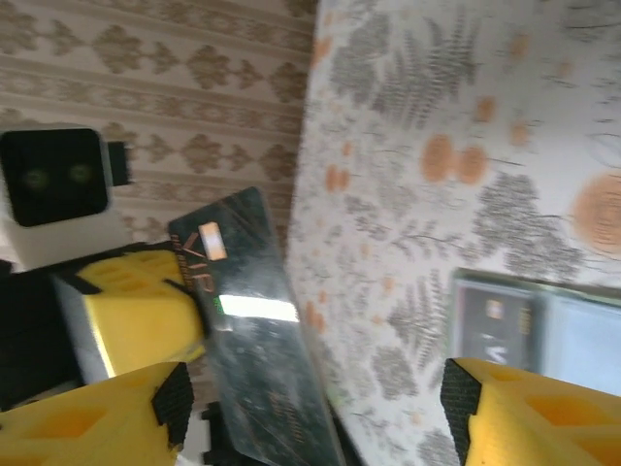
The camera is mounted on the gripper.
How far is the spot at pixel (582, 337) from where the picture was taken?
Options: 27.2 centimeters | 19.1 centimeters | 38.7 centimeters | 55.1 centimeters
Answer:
19.1 centimeters
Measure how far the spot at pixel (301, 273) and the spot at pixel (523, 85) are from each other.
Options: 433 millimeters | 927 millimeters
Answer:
433 millimeters
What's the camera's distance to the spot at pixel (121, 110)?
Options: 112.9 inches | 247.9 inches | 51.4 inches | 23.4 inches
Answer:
23.4 inches
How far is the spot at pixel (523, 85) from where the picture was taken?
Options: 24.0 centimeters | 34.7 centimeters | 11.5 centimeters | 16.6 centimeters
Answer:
24.0 centimeters
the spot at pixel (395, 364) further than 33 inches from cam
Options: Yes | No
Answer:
No
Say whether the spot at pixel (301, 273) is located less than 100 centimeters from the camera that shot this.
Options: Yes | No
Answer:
Yes
